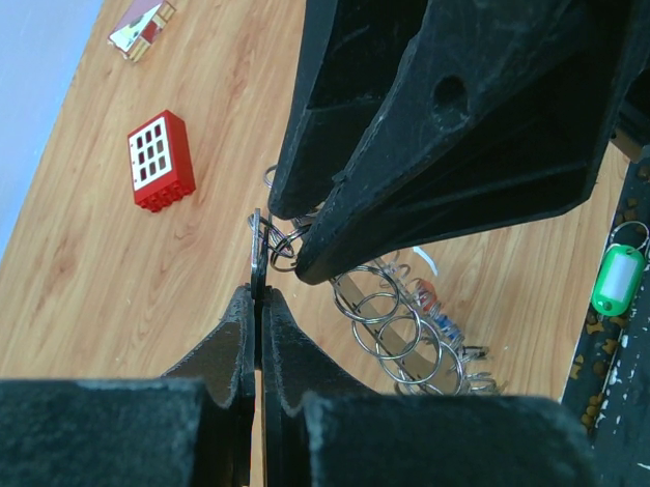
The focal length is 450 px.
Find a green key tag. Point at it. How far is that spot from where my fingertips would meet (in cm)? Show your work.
Where the fingertips would meet: pixel (259, 295), depth: about 14.9 cm
Green key tag: pixel (623, 263), depth: about 29.1 cm
Forward = object depth - fingertip depth = 29.1 - 14.9 = 14.2 cm
Right of the fingertips: about 23.7 cm
Down from the fingertips: about -0.4 cm
Total distance = sqrt(forward^2 + right^2 + down^2) = sqrt(14.2^2 + 23.7^2 + (-0.4)^2) = 27.6 cm
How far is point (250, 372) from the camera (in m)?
0.08
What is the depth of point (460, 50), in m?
0.07
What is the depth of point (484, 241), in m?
0.33
